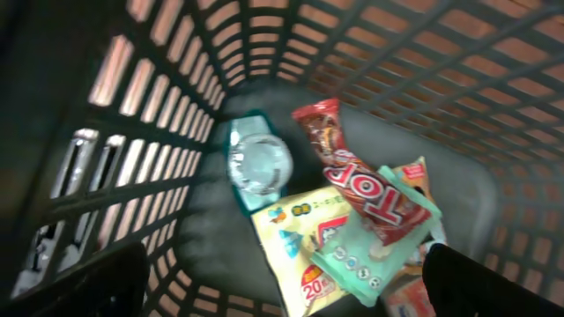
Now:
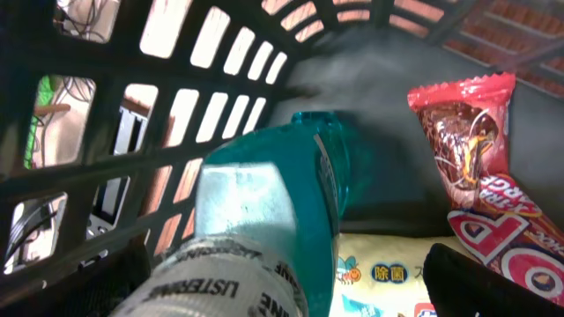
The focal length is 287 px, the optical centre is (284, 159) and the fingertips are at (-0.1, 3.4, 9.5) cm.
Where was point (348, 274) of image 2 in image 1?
[279, 217]
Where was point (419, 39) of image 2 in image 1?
[294, 83]
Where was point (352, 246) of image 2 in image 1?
[279, 202]
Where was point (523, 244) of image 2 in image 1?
[356, 173]
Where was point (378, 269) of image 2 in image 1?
[295, 209]
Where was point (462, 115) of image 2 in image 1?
[319, 119]
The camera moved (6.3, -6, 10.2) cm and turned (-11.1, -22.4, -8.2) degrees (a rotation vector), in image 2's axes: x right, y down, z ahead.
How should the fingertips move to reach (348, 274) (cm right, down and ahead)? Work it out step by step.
Match in image 1: (279, 217)
Lens distortion: small
With the camera's turn undone = (279, 217) rotated by (11.1, 22.4, 8.2) degrees = (390, 169)
Shift in y = 169 − 274 = -105 px
Pixels from centre = 169 − 159 = 10 px
Depth = (focal length × move down − pixels from centre × move ahead) / shift = (287 × (-6) − 10 × 10.2) / (-105) = (-1722 − 102) / (-105) = -1824 / (-105) = 17.4 cm
Right of the camera = (x − centre x) × depth / focal length = (348 − 284) × 17.4 / 287 = 3.9 cm
Down from the camera = (y − centre y) × depth / focal length = (274 − 159) × 17.4 / 287 = 7.0 cm
From the fingertips = (right, down, depth) − fingertips = (3.9, 7.0, 17.4) − (-0.1, 3.4, 9.5) = (4.0, 3.6, 7.9) cm
Between the fingers? no
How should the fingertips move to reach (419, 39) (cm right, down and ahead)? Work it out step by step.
Match in image 1: (294, 83)
Lens distortion: small, but there's too little parallax to triangulate reliably
Depth ≈ 15.9 cm
Right of the camera = (x − centre x) × depth / focal length = (419 − 284) × 15.9 / 287 = 7.5 cm
Down from the camera = (y − centre y) × depth / focal length = (39 − 159) × 15.9 / 287 = -6.6 cm
From the fingertips = (right, down, depth) − fingertips = (7.5, -6.6, 15.9) − (-0.1, 3.4, 9.5) = (7.6, -10.0, 6.4) cm
Between the fingers? no
